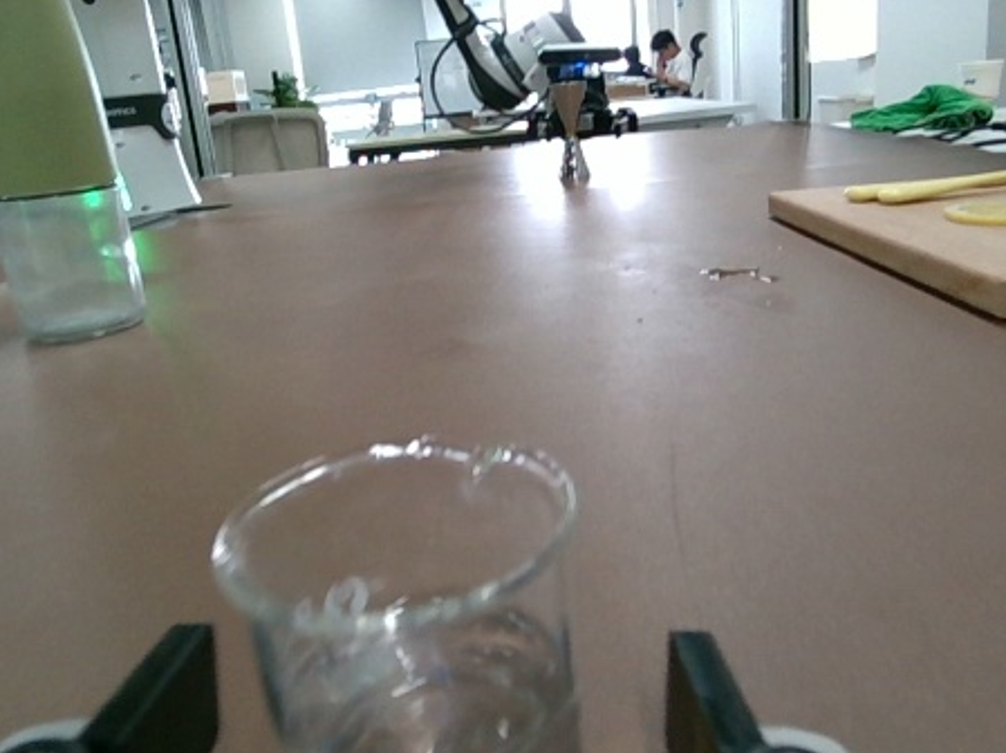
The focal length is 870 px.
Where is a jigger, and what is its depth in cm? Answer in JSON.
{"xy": [570, 95], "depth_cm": 92.2}
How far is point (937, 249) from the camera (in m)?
0.420
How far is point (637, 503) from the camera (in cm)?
24.0
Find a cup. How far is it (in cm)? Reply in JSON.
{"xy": [390, 570], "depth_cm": 20.9}
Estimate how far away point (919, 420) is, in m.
0.276
